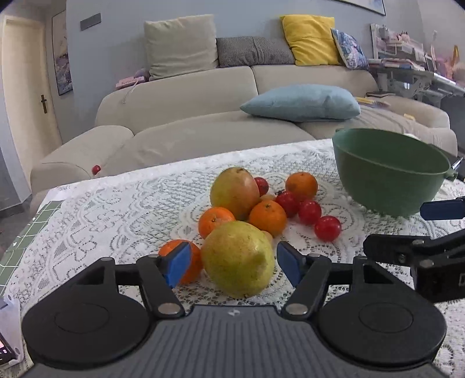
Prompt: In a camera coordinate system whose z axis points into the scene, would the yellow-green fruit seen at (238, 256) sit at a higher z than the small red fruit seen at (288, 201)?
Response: no

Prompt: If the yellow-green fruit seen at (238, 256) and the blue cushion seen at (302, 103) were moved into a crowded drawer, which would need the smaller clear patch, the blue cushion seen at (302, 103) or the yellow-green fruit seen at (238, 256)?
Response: the yellow-green fruit

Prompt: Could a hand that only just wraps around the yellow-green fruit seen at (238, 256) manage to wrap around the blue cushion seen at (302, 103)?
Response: no

